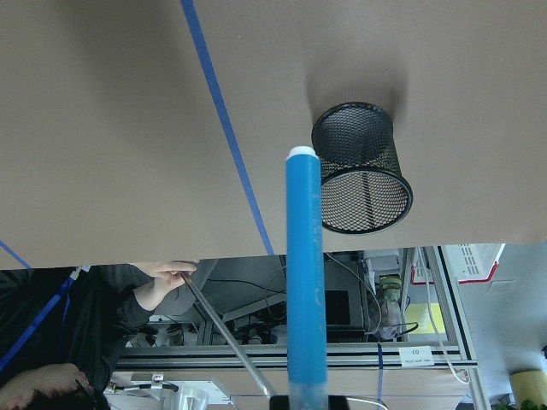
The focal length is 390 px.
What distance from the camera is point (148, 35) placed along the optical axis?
13.32 inches

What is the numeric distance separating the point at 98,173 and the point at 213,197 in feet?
0.457

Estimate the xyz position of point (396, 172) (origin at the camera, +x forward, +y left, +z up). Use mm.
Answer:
(334, -104, 27)

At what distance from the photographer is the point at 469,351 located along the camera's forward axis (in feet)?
3.323

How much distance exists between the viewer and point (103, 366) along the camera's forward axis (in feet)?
3.236

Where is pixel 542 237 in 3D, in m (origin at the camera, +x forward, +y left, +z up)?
(0.525, -0.359, -0.046)

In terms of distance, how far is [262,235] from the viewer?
55.4cm

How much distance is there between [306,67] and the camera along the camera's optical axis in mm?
355

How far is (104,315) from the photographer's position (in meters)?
1.042

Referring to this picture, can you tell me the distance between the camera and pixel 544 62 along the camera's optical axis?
33.9 centimetres

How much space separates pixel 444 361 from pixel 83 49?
1052 millimetres

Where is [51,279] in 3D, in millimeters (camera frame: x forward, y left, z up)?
(913, 515, -177)

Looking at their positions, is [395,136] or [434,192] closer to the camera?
[395,136]

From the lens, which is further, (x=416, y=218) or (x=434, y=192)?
(x=416, y=218)

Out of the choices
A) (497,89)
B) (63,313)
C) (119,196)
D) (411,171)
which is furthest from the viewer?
(63,313)

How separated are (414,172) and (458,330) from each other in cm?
79.0

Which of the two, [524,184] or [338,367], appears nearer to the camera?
[524,184]

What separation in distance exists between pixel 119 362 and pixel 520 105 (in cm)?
118.6

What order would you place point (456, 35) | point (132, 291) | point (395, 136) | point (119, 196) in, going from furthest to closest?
1. point (132, 291)
2. point (119, 196)
3. point (395, 136)
4. point (456, 35)

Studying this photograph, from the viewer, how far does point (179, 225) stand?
547 mm

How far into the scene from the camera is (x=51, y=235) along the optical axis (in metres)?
0.582

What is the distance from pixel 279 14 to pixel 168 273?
688 mm

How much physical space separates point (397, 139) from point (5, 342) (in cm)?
82.1
